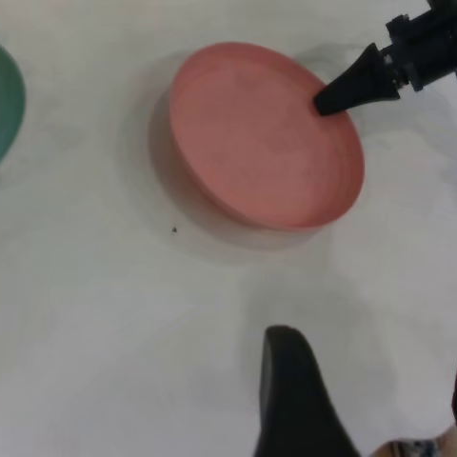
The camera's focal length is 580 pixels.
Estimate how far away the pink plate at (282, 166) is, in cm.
54.2
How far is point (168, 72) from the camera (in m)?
0.580
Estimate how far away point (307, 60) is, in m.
0.656
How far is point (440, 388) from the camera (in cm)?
53.1
